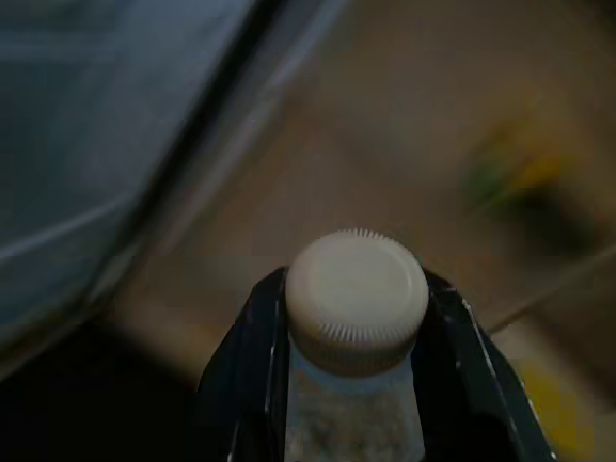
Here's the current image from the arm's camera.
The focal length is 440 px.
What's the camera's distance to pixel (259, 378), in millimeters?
Approximately 70 mm.

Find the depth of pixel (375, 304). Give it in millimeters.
Depth: 80 mm.

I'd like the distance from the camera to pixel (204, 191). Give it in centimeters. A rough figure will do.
That's 58 cm.

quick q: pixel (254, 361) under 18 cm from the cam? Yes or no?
Yes.

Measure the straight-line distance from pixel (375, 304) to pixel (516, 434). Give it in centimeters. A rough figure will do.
Around 3 cm, point to point.

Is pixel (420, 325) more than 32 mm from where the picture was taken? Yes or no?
Yes.

